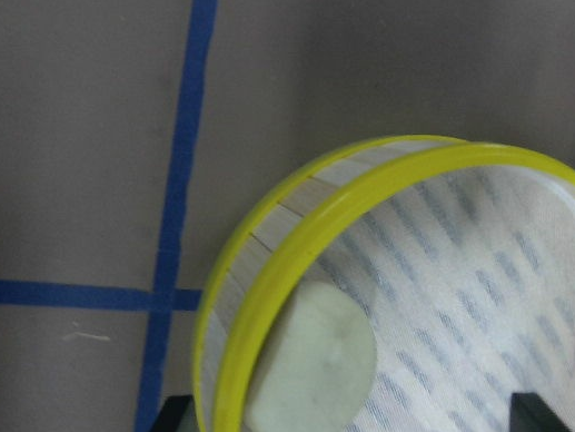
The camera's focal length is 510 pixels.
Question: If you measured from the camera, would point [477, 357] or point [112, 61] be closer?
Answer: point [112, 61]

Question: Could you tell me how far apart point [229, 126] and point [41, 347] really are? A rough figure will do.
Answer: 121 mm

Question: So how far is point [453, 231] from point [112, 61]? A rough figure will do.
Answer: 165 mm

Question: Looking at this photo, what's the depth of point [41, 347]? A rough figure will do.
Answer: 218 mm

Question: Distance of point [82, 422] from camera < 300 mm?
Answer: yes

